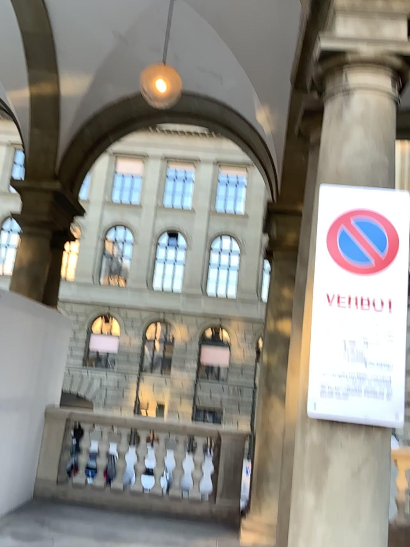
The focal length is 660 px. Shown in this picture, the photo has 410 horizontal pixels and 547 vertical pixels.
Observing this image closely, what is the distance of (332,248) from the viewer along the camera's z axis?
2944 millimetres

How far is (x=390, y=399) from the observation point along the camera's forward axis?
281cm

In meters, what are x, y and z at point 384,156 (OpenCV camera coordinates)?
(0.86, -0.56, 3.10)

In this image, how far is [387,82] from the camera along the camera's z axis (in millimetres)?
3139

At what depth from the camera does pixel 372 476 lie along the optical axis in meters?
2.75

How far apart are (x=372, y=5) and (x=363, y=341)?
164 centimetres

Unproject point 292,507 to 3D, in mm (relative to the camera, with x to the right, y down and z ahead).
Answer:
(372, 993, 2900)

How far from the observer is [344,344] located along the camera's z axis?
286 cm

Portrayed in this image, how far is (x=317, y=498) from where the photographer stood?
111 inches

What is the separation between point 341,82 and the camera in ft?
10.4

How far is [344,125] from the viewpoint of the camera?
3123 mm

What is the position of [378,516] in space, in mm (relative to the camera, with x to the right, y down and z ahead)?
(695, 969, 2731)

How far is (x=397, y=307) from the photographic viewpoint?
2890 mm
